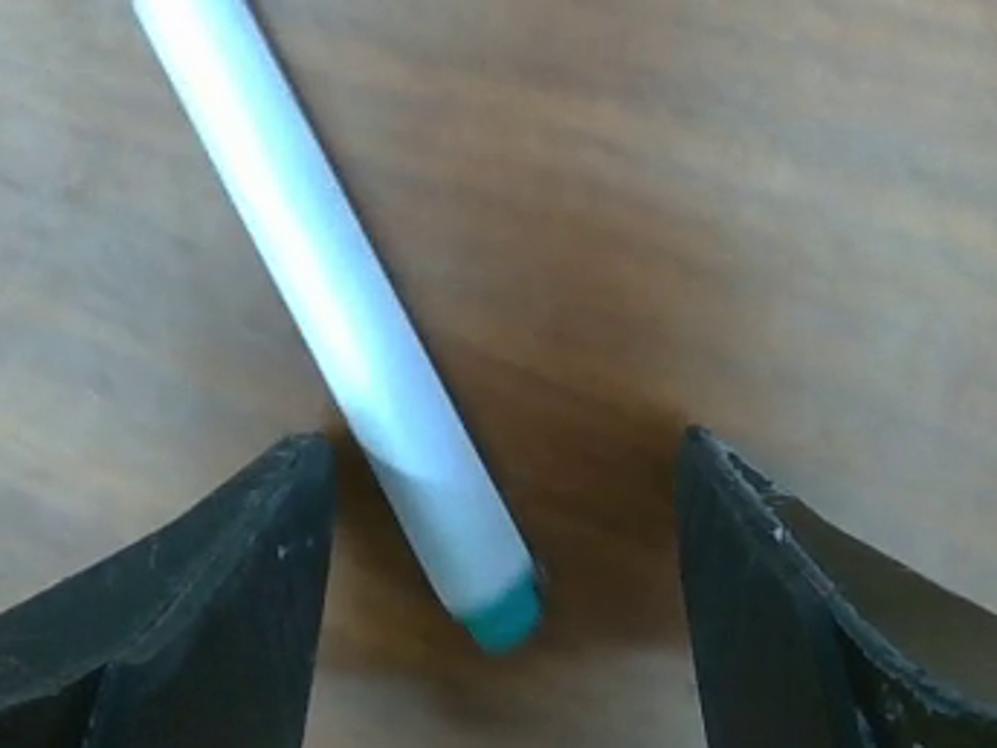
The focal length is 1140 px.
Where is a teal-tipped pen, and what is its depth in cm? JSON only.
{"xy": [299, 230], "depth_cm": 14.2}
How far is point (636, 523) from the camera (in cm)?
15.3
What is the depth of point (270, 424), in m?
0.152
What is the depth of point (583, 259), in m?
0.147
